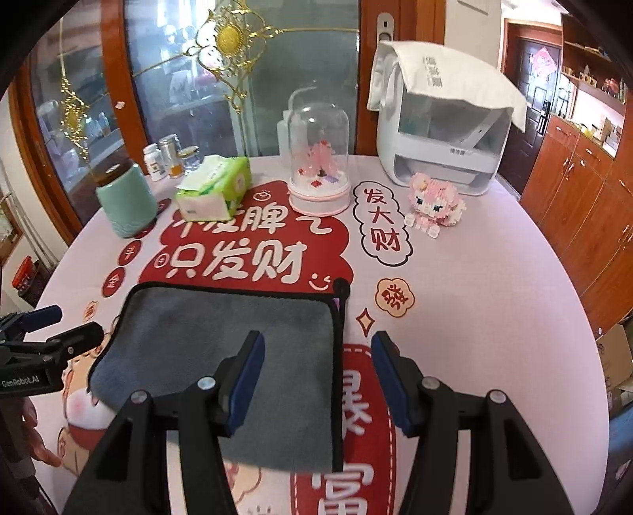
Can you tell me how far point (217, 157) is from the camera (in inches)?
16.16

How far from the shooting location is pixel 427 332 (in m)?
0.250

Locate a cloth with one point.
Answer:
(455, 78)

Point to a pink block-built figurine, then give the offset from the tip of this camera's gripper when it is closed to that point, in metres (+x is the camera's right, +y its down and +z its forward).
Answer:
[435,204], offset (0.174, -0.136, 0.189)

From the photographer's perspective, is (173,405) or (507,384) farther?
(507,384)

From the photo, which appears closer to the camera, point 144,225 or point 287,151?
point 144,225

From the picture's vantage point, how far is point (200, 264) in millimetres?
322

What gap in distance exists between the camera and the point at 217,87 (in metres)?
0.434

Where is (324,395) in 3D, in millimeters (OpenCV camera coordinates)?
(6, 109, 194)

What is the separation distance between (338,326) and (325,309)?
0.026m

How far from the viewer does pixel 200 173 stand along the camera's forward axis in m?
0.378

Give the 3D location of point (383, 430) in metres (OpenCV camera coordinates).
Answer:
(0.062, 0.147, 0.186)

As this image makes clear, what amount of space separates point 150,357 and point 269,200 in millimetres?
321

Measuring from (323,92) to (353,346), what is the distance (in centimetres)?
55.2

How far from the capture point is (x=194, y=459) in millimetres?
44

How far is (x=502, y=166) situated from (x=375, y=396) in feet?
10.861

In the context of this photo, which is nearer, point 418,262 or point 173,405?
point 173,405

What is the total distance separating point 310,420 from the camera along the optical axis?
7.05 inches

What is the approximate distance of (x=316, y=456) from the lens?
155mm
